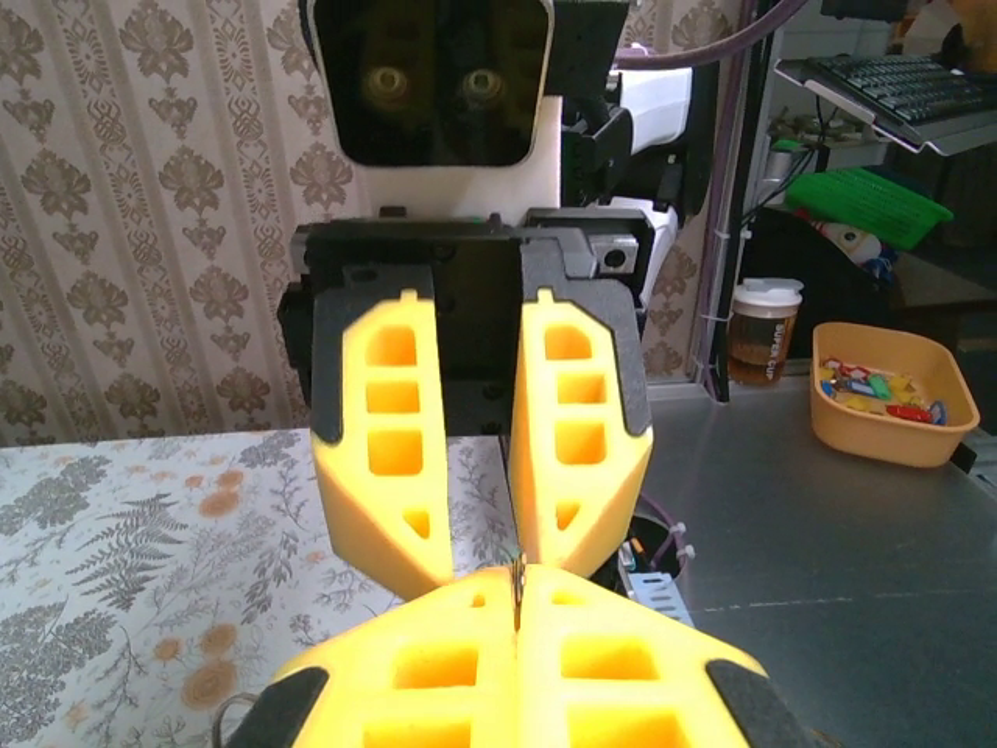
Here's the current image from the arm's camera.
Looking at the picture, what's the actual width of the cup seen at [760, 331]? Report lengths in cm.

Approx. 8.1 cm

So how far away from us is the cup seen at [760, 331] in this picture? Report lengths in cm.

Approx. 79.5 cm

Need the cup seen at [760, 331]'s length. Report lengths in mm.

Approx. 142 mm

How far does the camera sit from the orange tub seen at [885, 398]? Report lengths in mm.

Approx. 788 mm

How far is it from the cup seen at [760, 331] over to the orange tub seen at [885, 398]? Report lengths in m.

Approx. 0.184 m

